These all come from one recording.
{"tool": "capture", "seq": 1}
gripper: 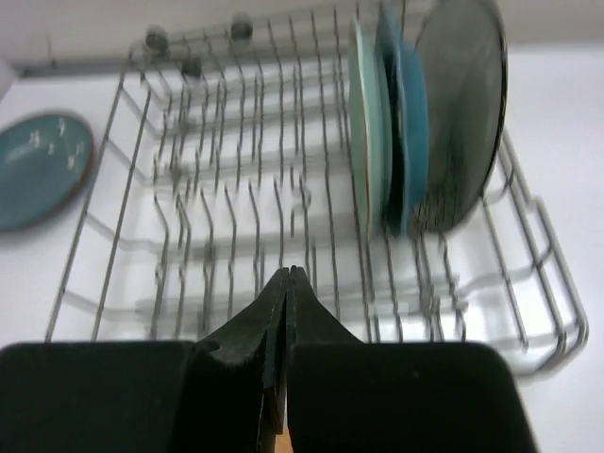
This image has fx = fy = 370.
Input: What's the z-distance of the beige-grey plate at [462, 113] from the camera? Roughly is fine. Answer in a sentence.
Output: I'd say 263 mm.
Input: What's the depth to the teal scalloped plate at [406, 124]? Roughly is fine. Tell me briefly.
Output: 253 mm or so.
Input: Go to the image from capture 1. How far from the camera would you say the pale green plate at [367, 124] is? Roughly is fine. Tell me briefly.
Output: Estimated at 261 mm.
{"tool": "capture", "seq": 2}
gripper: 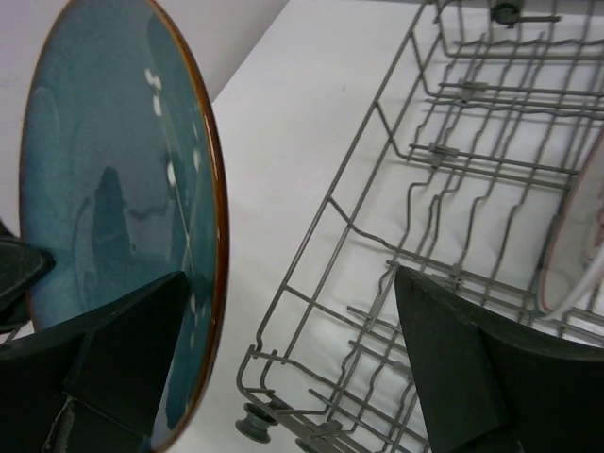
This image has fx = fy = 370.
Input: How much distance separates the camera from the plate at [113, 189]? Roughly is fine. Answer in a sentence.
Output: It's roughly 181 mm from the lens.
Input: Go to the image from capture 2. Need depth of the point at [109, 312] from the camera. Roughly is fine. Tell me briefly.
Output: Somewhere near 97 mm.
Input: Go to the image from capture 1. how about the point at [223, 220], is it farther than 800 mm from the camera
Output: No
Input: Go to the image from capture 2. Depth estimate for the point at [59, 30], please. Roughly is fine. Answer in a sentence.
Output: I'd say 174 mm.
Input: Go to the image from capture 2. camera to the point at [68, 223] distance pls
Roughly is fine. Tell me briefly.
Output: Roughly 211 mm.
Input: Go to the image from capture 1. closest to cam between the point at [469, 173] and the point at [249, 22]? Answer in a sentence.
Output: I'd say the point at [469, 173].
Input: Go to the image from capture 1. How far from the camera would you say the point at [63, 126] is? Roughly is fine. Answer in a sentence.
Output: The camera is 555 mm from the point at [63, 126].
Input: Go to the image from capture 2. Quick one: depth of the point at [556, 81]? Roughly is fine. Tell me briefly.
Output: Somewhere near 362 mm.
